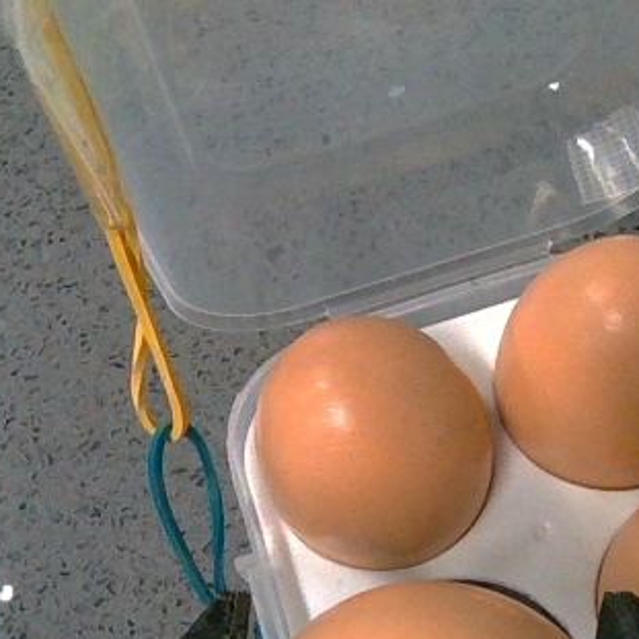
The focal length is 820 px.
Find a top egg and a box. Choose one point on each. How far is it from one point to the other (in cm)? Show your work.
Top egg: at (372, 428), depth ≈ 12.7 cm
Box: at (354, 120), depth ≈ 24.9 cm
Gap in the image plane ≈ 9.5 cm
Depth gap = 24.9 - 12.7 = 12.2 cm
Straight-line distance = √(gap in the image plane² + depth gap²) = √(9.5² + 12.2²) = 15.5 cm
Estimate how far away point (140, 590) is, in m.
0.180
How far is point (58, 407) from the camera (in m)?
0.204
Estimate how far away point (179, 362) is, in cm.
20.8
